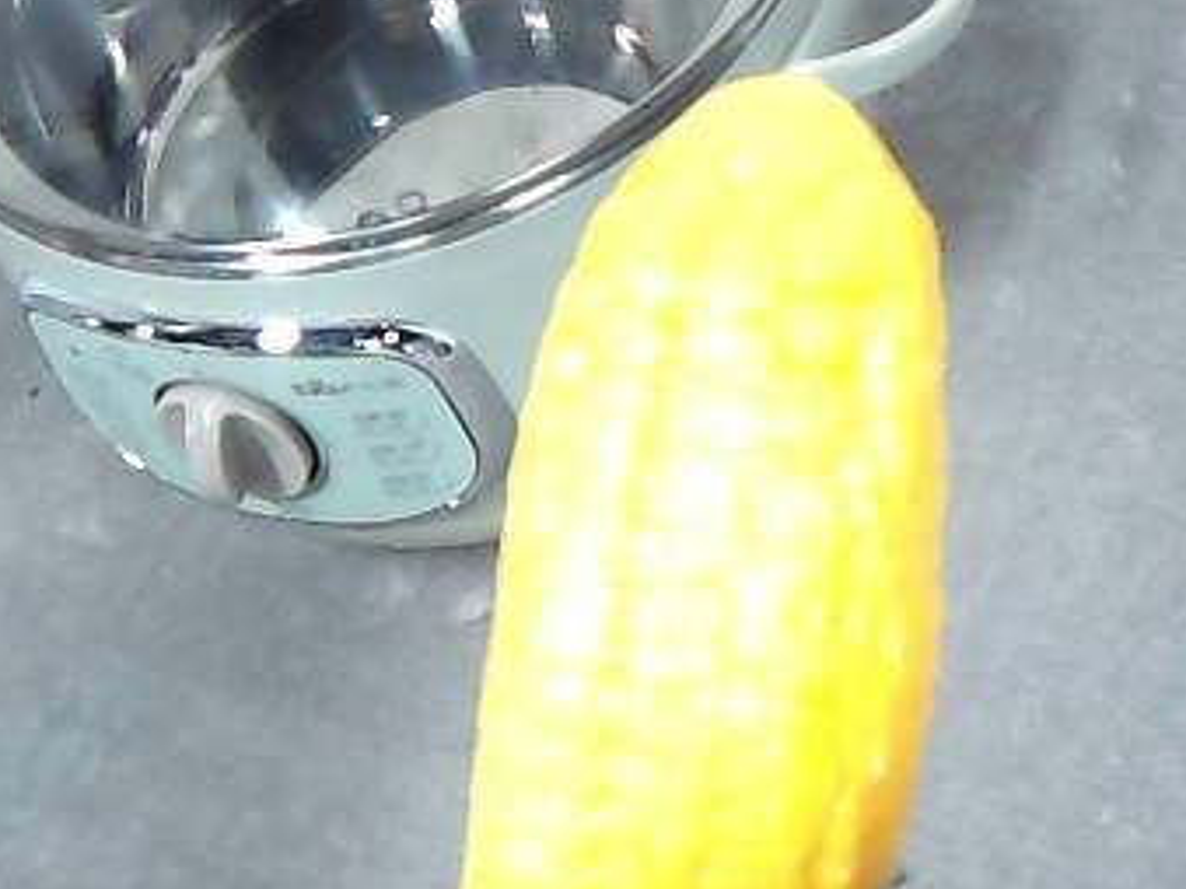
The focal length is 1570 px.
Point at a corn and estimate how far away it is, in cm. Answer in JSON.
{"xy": [718, 565], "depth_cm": 11.2}
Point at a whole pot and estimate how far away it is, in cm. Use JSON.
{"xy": [285, 134], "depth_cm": 49.2}
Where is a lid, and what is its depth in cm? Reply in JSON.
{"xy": [169, 64], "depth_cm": 47.2}
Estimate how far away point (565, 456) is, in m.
0.12
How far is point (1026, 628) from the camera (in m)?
0.42
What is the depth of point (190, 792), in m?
0.44
